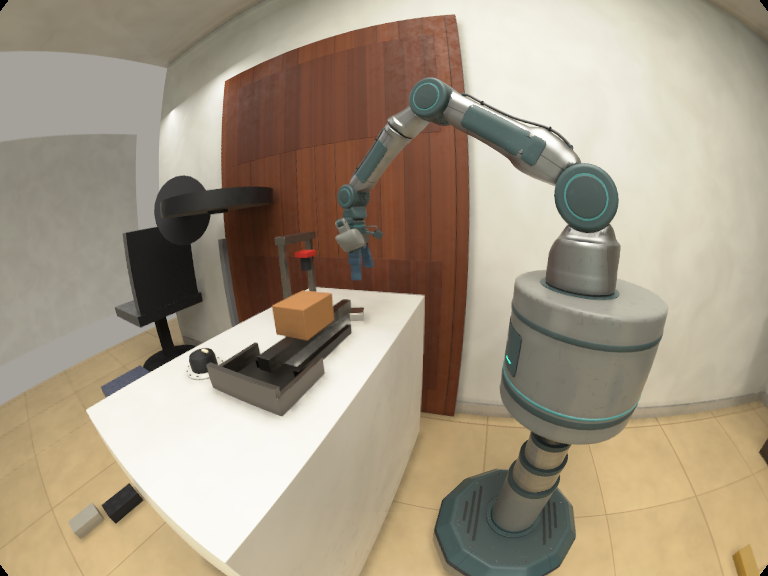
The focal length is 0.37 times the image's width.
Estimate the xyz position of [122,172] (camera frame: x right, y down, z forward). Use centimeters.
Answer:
(-421.5, -186.2, 294.4)

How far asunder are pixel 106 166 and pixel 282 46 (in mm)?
3930

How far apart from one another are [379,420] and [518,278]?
513 millimetres

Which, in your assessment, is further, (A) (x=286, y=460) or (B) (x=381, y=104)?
(B) (x=381, y=104)

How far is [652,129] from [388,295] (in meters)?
1.589

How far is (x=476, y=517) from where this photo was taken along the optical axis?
706 mm

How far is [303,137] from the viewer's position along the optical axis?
53.02 inches

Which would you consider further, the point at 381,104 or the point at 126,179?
the point at 126,179

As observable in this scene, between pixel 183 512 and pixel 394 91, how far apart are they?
1.576m

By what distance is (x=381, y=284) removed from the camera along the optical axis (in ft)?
4.692

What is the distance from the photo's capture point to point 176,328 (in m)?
2.724

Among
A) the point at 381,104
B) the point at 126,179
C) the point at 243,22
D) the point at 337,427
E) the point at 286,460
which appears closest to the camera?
the point at 286,460

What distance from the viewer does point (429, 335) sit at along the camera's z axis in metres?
1.419

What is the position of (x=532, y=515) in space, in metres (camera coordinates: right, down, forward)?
(0.443, 0.679, 0.577)

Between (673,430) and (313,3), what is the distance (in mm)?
3494

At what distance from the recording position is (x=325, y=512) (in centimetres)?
43.6

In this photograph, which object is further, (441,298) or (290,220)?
(290,220)

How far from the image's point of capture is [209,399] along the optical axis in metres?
0.511

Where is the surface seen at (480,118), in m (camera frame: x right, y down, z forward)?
(0.200, -0.352, 0.497)

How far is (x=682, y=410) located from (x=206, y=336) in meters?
3.792

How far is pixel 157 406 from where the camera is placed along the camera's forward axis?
0.455 metres

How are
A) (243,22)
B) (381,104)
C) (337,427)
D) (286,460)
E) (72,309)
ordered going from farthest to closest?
1. (72,309)
2. (243,22)
3. (381,104)
4. (337,427)
5. (286,460)

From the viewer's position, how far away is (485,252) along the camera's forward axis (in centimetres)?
127.8
